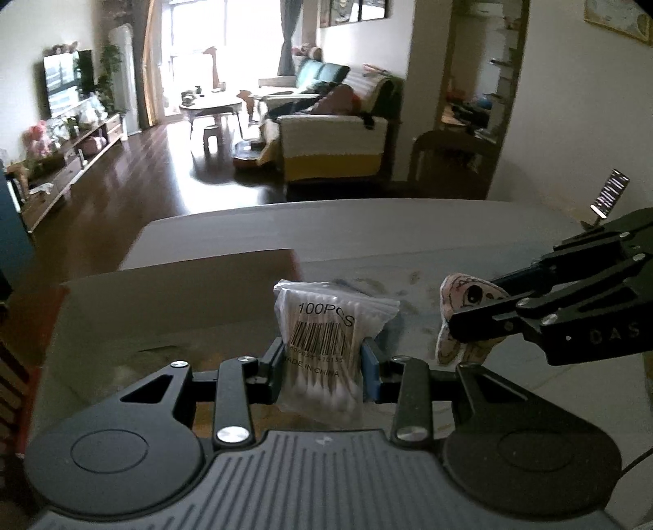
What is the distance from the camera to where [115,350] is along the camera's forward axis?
31.7cm

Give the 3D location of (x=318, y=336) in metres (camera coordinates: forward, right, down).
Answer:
(0.160, -0.003, 0.034)

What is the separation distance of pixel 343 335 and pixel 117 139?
4.299 m

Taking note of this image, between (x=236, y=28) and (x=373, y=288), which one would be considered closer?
(x=373, y=288)

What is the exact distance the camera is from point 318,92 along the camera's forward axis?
220.6 cm

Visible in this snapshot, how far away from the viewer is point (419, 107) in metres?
1.859

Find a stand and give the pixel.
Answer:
[598,212]

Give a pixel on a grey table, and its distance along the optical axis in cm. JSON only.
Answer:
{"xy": [408, 228], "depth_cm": 56.0}

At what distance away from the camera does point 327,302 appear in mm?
172

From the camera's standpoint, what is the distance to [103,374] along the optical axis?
290 millimetres

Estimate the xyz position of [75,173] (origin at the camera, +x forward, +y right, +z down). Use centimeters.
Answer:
(206.2, -234.3, -94.6)

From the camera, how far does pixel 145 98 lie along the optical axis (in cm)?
329.1

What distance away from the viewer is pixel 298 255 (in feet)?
1.580

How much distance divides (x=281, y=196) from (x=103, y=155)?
108.81 inches

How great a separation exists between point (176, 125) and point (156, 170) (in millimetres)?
1711

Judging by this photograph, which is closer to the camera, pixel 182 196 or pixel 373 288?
pixel 373 288

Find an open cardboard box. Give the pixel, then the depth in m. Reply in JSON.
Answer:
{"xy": [176, 297], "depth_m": 0.318}

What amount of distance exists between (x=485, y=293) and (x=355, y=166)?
1913 mm

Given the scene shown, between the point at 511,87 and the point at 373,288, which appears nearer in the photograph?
the point at 373,288

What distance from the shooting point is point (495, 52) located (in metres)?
2.809
